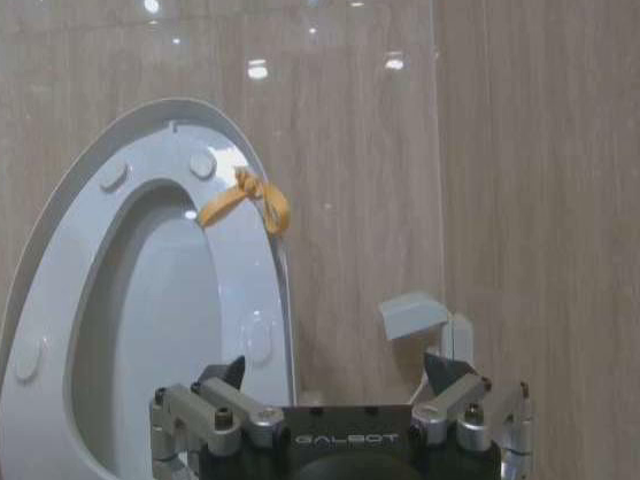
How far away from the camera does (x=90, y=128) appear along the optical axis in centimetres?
80.1

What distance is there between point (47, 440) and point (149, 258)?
197 millimetres

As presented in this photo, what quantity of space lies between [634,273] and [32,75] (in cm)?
105.2

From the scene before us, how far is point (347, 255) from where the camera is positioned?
31.24 inches

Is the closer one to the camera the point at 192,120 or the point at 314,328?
the point at 192,120

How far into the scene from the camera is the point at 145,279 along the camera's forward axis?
1.694 feet

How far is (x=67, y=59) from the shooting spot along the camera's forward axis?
0.81 metres

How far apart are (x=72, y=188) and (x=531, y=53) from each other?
0.60 metres

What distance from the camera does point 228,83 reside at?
0.80m

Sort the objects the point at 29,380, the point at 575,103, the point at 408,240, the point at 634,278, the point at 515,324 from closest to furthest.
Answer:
the point at 634,278 → the point at 575,103 → the point at 29,380 → the point at 515,324 → the point at 408,240

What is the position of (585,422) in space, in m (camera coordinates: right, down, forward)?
(0.269, 0.139, 0.373)

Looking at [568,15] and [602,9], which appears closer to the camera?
[602,9]

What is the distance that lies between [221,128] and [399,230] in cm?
42.1

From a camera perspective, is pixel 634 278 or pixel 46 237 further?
pixel 46 237

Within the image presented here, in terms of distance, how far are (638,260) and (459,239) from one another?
387 millimetres

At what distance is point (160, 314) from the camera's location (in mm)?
510

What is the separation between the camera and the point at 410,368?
792 mm

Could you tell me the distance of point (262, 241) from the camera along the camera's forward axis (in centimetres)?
46.6

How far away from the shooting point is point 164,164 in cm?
50.5

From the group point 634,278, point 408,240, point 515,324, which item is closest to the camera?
point 634,278

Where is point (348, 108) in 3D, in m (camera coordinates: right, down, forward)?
(0.059, -0.207, 0.792)

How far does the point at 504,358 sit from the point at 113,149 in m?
0.60

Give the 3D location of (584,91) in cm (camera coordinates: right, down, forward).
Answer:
(25.8, -10.9, 36.6)
